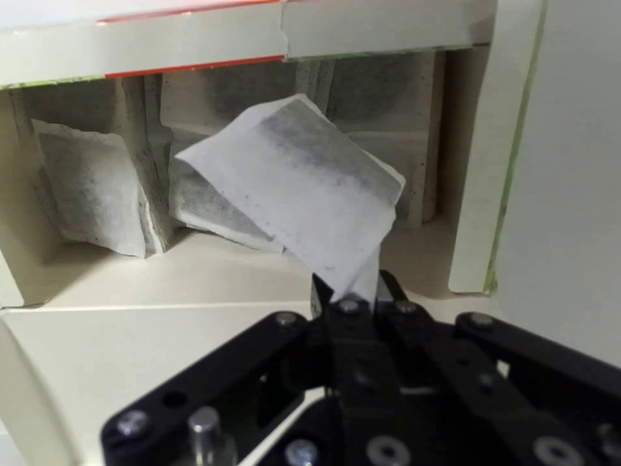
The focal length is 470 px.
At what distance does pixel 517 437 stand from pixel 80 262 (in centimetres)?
25.0

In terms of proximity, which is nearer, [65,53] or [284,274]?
[65,53]

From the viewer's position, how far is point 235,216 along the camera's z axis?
27.1 cm

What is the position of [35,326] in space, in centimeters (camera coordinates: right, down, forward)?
(-14.1, 4.8, 23.2)

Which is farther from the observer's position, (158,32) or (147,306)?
(147,306)

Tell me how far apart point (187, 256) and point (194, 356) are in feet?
0.190

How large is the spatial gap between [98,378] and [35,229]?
0.089m

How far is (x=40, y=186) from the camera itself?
9.81 inches

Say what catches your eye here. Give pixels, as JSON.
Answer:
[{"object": "held tea bag", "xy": [302, 188]}]

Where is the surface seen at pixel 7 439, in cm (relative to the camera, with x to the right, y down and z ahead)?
(-30.1, 20.5, 44.7)

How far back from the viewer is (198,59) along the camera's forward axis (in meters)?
0.169

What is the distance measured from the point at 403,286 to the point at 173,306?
0.379 ft

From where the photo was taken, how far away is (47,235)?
0.852 feet

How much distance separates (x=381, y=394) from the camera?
0.290 ft

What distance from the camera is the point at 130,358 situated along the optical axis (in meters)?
0.251

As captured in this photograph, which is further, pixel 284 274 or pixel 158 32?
pixel 284 274

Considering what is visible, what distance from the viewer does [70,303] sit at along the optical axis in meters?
0.233

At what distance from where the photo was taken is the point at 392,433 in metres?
0.077
